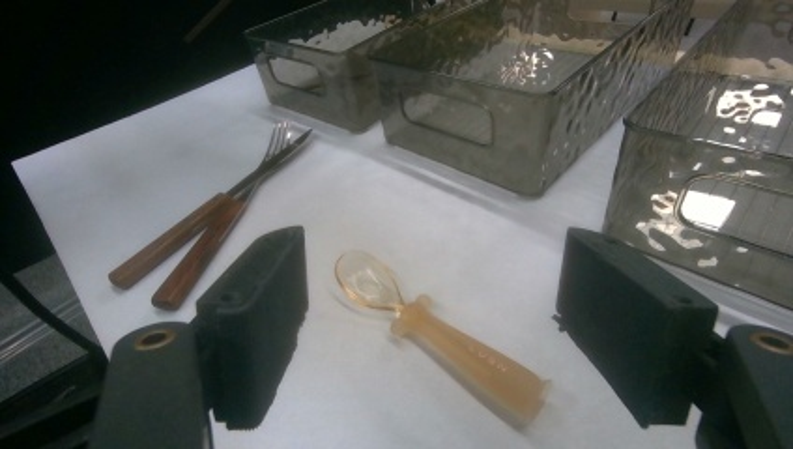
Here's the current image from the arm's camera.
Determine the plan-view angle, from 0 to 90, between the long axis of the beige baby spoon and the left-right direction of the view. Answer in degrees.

50

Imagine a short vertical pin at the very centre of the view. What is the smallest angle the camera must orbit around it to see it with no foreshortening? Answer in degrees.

42

